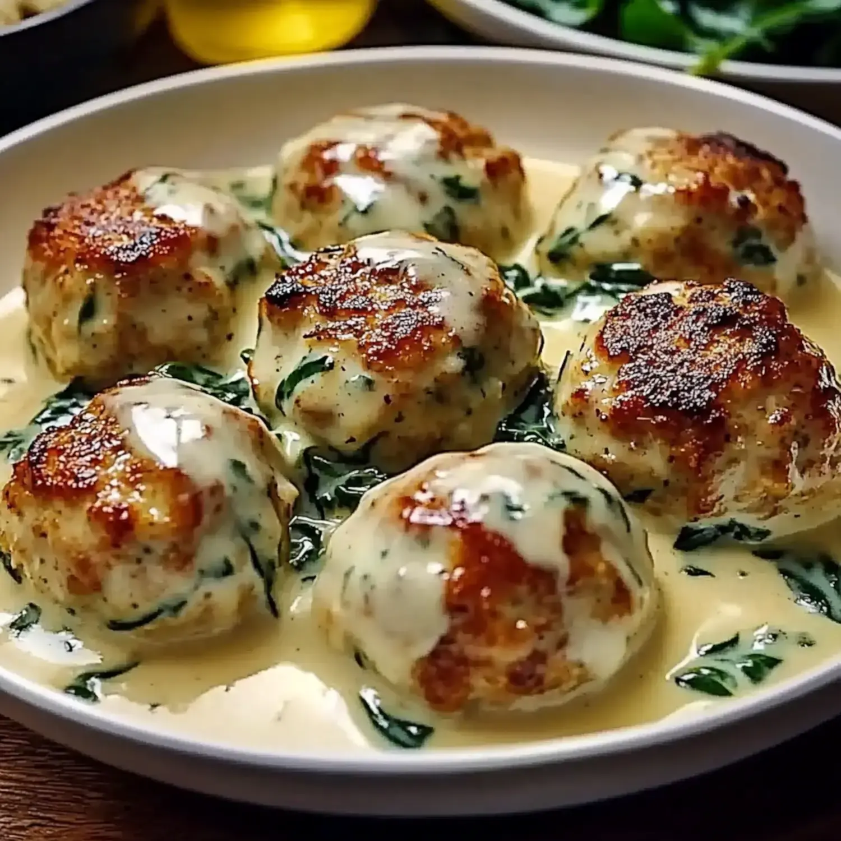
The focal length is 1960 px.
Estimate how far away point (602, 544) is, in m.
0.276
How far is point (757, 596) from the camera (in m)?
0.290
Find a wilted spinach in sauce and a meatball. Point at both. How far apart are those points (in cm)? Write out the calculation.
Wilted spinach in sauce: at (736, 662), depth ~ 28.0 cm
Meatball: at (489, 580), depth ~ 26.8 cm
Difference in the image plane ~ 3.8 cm
Depth difference = 28.0 - 26.8 = 1.2 cm
Straight-line distance = sqrt(difference in the image plane**2 + depth difference**2) = sqrt(3.8**2 + 1.2**2) = 4.0 cm
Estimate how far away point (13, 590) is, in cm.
29.3
